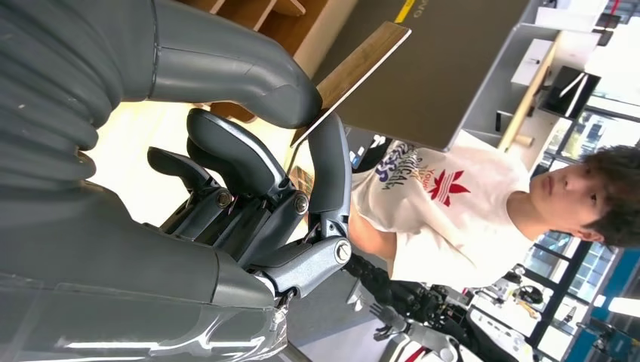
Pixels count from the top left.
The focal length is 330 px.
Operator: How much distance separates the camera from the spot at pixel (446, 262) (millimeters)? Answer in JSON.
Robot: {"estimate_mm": 831}
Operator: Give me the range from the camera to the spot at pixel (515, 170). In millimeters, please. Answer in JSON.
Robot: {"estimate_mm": 868}
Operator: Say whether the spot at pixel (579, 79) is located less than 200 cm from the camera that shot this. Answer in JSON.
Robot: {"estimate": false}
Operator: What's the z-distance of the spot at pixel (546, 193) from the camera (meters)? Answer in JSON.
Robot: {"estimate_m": 0.760}
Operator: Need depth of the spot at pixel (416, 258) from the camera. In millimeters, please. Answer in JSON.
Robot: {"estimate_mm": 836}
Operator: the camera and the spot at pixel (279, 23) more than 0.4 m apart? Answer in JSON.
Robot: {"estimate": false}
